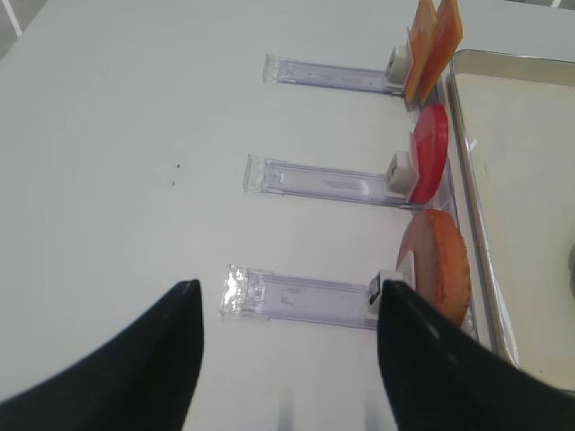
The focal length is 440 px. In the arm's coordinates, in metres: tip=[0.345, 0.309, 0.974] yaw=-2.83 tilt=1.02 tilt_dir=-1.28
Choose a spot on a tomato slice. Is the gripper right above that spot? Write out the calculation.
Tomato slice: at (429, 152)
Where the gripper would land: (278, 430)
Offset right in the picture ≈ 0.116 m
Offset up in the picture ≈ 0.181 m
Picture right, in the arm's axes = (cos(yaw), sin(yaw)) = (cos(-2.83), sin(-2.83)) = (-0.952, -0.307)
Picture up, in the arm's axes = (-sin(yaw), cos(yaw)) = (0.307, -0.952)
Move = offset right · picture right + offset up · picture up = 0.116 · (-0.952, -0.307) + 0.181 · (0.307, -0.952) = (-0.055, -0.208) m
Goal = tip + move = (0.345, 0.309) + (-0.055, -0.208) = (0.290, 0.101) m
Length of the move = √((-0.055)² + (-0.208)²) = 0.215 m
Lined up (within 0.02 m)? 0.215 ≥ 0.02, so no
